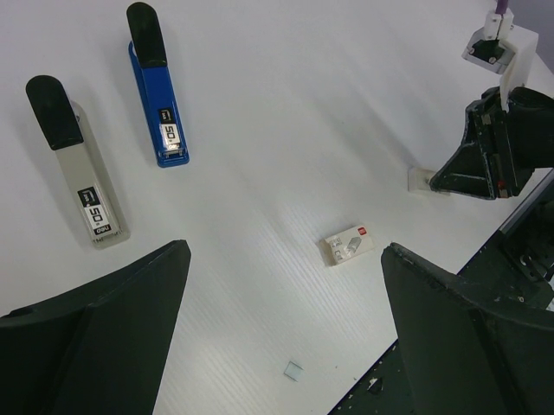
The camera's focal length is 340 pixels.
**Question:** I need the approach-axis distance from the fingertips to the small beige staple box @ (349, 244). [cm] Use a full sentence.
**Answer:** Along where the gripper points, the separation between its tips and the small beige staple box is 12.5 cm.

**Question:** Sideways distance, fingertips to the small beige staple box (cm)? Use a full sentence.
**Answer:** With respect to the gripper tips, the lateral displacement of the small beige staple box is 7.1 cm to the right.

